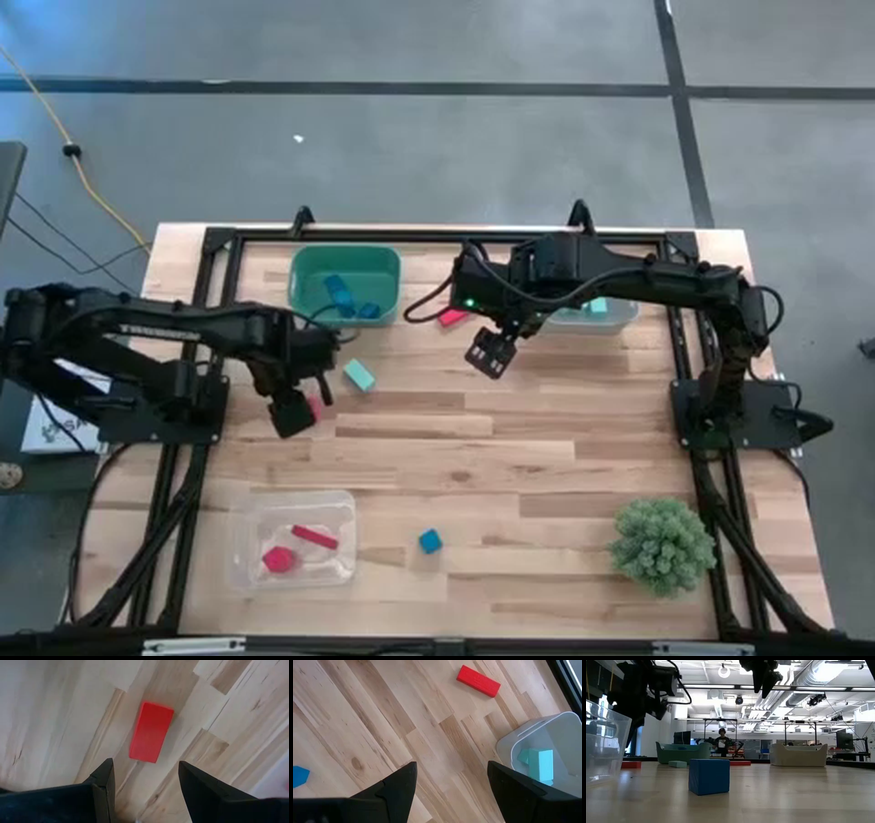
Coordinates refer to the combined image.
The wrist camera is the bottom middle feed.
**Question:** State the distance between the gripper fingertips and the white bin located at (x=565, y=743). Measure in centimetres.
**Answer:** Roughly 33.3 centimeters

